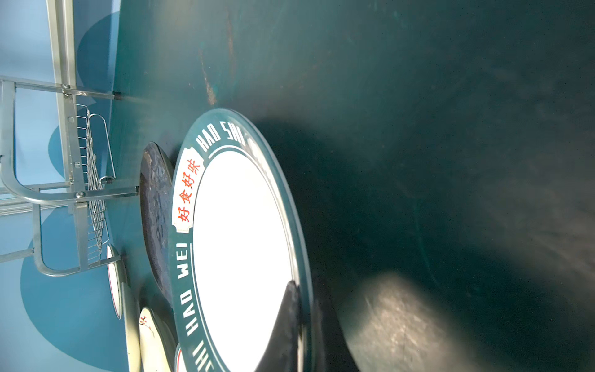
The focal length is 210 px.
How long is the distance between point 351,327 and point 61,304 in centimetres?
92.6

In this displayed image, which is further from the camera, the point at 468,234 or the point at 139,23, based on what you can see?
the point at 139,23

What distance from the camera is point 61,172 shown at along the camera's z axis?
24.58 inches

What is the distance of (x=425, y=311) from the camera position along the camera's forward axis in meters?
0.08

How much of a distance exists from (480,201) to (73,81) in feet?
2.18

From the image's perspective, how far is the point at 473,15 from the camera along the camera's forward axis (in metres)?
0.07

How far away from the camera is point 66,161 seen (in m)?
0.56

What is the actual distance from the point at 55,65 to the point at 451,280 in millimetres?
664

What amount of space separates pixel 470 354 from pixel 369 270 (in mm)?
41

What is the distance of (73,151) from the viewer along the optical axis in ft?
1.80

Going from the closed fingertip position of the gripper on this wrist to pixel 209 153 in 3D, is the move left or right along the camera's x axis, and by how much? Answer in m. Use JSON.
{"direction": "left", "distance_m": 0.065}

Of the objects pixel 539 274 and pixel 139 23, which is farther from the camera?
pixel 139 23

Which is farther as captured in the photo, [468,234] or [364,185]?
[364,185]

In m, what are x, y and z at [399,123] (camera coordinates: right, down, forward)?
(0.042, -0.018, 0.087)

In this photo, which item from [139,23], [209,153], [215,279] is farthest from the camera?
[139,23]

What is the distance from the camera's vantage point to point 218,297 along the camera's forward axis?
7.00 inches

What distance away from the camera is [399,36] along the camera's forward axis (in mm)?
84

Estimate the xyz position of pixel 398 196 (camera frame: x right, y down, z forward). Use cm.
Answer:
(4.2, 1.0, 8.8)

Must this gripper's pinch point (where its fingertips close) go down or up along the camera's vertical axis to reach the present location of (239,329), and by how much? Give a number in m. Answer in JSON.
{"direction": "down", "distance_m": 0.063}

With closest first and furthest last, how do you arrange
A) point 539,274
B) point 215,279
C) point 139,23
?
1. point 539,274
2. point 215,279
3. point 139,23

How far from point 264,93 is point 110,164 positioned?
2.255ft

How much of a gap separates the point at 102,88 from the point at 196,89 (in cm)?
47.0

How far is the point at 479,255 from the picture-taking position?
0.237 ft

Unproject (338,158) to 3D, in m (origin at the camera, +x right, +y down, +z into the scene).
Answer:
(0.020, -0.005, 0.106)

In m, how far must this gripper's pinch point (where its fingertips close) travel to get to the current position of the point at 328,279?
0.03

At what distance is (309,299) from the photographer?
74 millimetres

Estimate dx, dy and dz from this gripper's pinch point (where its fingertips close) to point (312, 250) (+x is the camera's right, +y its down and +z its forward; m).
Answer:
(0.009, -0.007, 0.027)
